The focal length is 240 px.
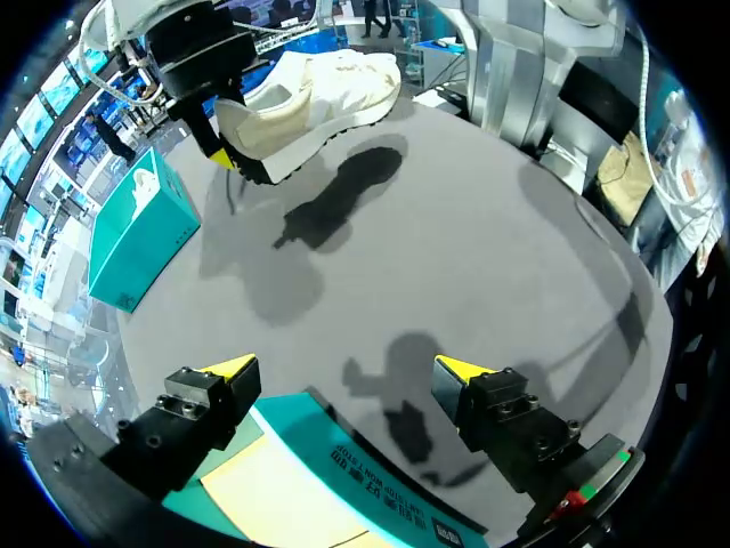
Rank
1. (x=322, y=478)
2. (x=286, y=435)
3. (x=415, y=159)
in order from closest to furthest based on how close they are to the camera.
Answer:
(x=322, y=478) < (x=286, y=435) < (x=415, y=159)

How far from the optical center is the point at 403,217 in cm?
36.7

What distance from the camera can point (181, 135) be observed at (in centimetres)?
245.1

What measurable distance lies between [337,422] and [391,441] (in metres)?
0.074

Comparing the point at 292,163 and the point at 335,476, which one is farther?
the point at 292,163

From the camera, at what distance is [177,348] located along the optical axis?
0.336m

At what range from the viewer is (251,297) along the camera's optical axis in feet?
1.157

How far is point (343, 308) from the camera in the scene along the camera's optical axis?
12.80 inches

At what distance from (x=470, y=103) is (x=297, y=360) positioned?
0.988m

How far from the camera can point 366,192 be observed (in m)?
0.397

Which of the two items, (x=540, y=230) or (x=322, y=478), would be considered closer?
(x=322, y=478)

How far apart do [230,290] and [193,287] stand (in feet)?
0.329

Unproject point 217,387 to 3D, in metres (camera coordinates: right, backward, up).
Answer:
(-0.048, -0.066, -0.039)

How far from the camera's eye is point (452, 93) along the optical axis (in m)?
0.828

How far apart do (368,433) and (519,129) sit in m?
0.937

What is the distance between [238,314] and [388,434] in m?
0.279

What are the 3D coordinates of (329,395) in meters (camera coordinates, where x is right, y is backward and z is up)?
(-0.037, -0.281, -0.157)

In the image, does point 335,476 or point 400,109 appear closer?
point 335,476

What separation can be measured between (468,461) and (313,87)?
19.07 inches

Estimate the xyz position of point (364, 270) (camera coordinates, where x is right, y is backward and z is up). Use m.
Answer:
(0.010, -0.343, 0.005)

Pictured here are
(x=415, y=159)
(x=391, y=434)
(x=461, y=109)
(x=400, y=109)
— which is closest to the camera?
(x=391, y=434)

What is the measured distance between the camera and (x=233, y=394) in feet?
0.251

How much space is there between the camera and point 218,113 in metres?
0.175
